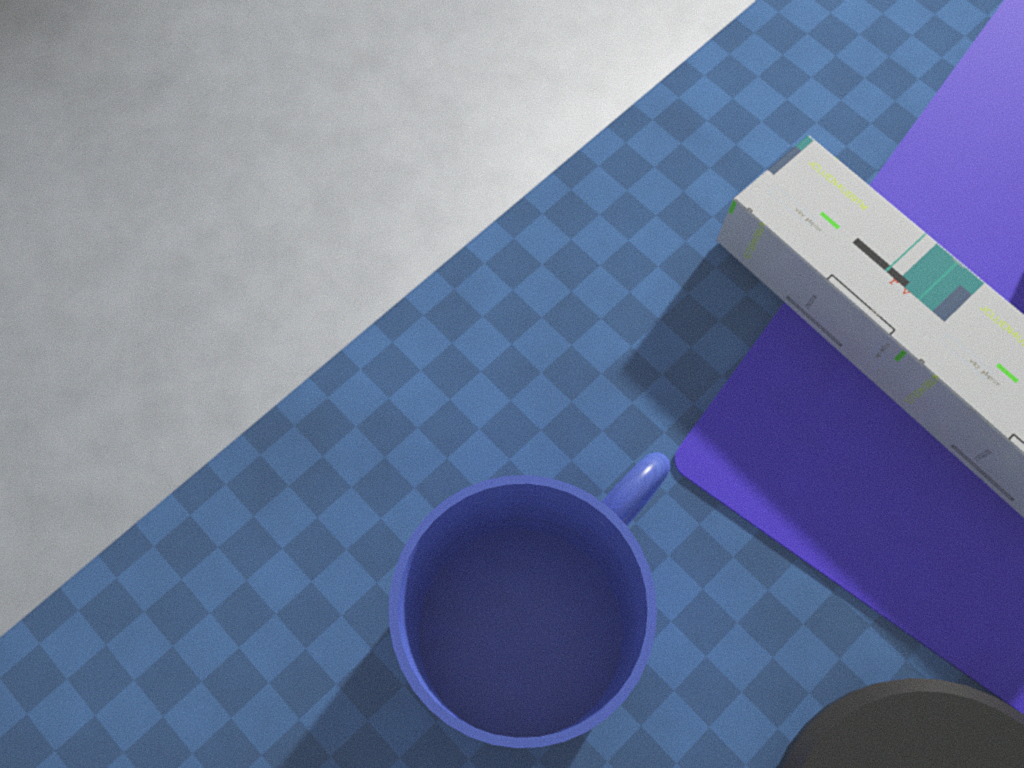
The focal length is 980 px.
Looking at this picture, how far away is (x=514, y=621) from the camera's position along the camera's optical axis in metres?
0.39

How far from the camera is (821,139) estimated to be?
47.3 centimetres

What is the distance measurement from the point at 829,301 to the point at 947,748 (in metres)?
0.18

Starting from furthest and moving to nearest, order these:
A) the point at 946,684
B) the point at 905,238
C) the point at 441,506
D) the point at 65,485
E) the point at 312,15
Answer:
the point at 312,15 → the point at 65,485 → the point at 905,238 → the point at 946,684 → the point at 441,506

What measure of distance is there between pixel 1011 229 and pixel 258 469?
359 millimetres

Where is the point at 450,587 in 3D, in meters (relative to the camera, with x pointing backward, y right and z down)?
(-0.394, -0.025, 0.082)

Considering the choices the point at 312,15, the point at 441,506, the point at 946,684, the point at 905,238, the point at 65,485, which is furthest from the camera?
the point at 312,15

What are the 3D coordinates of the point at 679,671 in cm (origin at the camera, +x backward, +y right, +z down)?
(-38.7, 6.6, 11.4)

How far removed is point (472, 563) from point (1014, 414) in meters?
0.22

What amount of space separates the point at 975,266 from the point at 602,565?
225 millimetres

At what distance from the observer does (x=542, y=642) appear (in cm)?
38.7

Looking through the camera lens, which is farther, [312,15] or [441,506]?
[312,15]

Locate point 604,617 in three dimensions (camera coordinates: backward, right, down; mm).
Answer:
(-390, 37, 93)

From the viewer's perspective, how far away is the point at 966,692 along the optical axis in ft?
1.21

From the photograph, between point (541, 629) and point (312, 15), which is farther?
point (312, 15)

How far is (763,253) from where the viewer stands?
0.43 metres

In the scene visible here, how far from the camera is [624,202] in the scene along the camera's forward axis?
0.46 meters

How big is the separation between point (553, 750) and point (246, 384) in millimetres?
1086

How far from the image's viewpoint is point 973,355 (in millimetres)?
391

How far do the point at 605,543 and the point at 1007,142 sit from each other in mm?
292

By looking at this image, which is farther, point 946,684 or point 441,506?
point 946,684

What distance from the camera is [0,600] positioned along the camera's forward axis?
4.183 feet

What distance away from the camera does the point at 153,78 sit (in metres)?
1.56
